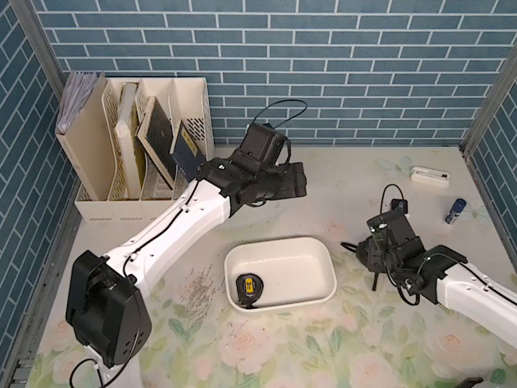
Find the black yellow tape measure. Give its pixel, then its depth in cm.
(249, 286), 90.5 cm
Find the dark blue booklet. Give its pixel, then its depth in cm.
(186, 154), 106.9 cm
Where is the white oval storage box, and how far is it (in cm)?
(295, 272), 96.2 cm
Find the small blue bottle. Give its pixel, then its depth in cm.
(460, 204), 98.8 cm
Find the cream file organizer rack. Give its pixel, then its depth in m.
(131, 148), 0.934 m
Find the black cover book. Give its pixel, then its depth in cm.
(156, 136), 101.0 cm
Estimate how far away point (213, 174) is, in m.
0.590
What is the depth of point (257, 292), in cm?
90.1
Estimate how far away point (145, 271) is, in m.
0.475
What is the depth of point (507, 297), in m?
0.519
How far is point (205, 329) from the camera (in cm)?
88.0
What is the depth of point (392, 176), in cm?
117.0
